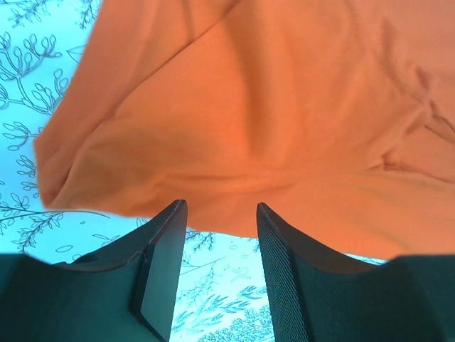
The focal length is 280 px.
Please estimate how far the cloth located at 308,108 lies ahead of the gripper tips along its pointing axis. About 84 mm.
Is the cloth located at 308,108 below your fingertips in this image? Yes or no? No.
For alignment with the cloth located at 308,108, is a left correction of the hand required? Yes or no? No.
